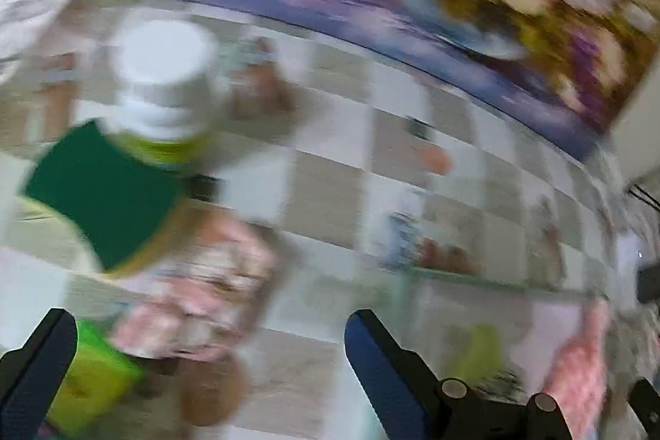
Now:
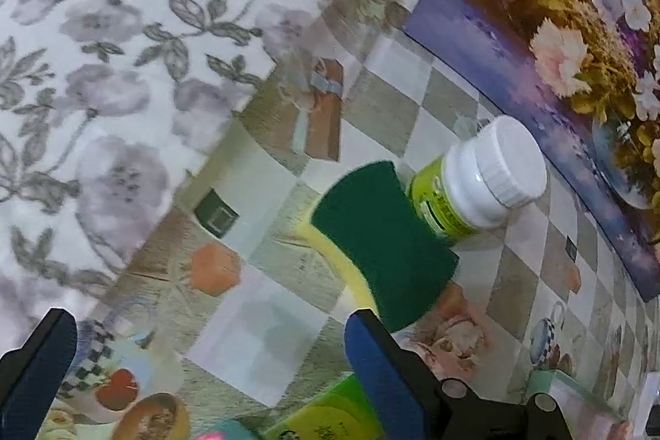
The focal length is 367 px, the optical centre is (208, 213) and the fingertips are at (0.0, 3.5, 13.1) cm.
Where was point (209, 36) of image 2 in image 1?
out of view
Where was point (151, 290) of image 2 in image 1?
out of view
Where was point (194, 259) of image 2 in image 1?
out of view
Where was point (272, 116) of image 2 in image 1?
[9, 122]
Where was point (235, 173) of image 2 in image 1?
out of view
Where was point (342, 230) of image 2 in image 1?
[54, 193]
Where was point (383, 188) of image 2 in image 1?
[87, 144]
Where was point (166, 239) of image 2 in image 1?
out of view
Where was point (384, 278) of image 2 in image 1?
[100, 225]
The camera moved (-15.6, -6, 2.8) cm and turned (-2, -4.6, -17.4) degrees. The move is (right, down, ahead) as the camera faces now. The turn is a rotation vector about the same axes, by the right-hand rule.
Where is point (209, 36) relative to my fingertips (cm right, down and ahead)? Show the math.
Match in image 1: out of view, so can't triangulate
Depth by eye ≈ 28.1 cm
Right of the camera ≈ 0.1 cm
Down from the camera ≈ -14.8 cm
From the fingertips = (right, down, depth) − fingertips = (0.1, -14.8, 28.1) − (0.0, 3.5, 13.1) = (0.1, -18.3, 15.0) cm
Would the fingertips close on that exact spot? no
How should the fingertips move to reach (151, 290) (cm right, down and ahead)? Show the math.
Match in image 1: out of view, so can't triangulate
Depth by eye ≈ 20.3 cm
Right of the camera = (x − centre x) × depth ÷ focal length = (151 − 208) × 20.3 ÷ 367 = -3.2 cm
Down from the camera = (y − centre y) × depth ÷ focal length = (290 − 213) × 20.3 ÷ 367 = 4.3 cm
From the fingertips = (right, down, depth) − fingertips = (-3.2, 4.3, 20.3) − (0.0, 3.5, 13.1) = (-3.2, 0.8, 7.2) cm
Would the fingertips close on that exact spot? no
